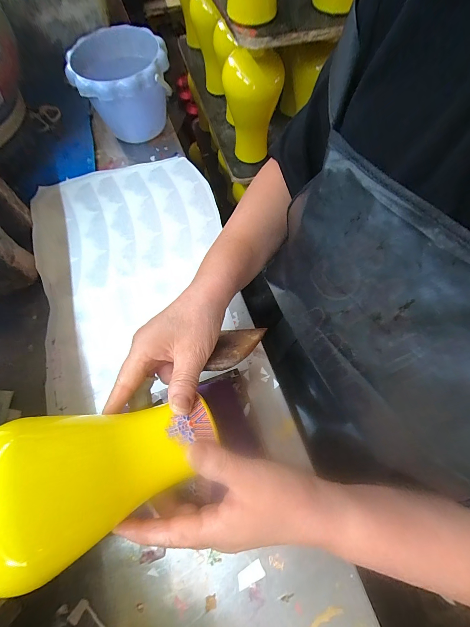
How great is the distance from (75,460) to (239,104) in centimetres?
56.9

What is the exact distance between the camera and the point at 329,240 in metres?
0.22

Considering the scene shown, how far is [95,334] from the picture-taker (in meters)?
0.39

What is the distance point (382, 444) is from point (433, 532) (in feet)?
0.23

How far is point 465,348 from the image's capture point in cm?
17.5

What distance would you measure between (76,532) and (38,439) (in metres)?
0.07

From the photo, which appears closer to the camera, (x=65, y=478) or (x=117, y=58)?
(x=65, y=478)

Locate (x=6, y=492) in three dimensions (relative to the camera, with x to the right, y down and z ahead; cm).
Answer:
(-14.6, 11.4, 17.5)

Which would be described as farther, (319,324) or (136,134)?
(136,134)

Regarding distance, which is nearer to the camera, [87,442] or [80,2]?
[87,442]

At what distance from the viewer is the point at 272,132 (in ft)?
2.17

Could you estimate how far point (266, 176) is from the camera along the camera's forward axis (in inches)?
13.49

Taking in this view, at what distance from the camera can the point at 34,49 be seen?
0.56 m

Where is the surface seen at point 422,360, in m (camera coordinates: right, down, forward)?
(0.128, 0.032, 0.193)

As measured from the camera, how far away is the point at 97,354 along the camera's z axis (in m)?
0.37

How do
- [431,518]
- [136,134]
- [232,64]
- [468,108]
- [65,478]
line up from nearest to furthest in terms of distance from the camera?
1. [468,108]
2. [65,478]
3. [431,518]
4. [232,64]
5. [136,134]

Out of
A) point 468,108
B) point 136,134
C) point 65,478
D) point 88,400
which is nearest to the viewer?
point 468,108

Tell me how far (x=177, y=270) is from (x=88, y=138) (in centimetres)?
36.8

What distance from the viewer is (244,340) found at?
275mm

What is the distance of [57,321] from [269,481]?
350 millimetres

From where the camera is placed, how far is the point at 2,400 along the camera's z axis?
1.098ft

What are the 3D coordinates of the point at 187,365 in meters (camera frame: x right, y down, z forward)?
(-0.041, 0.045, 0.240)

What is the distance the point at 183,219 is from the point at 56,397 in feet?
1.03
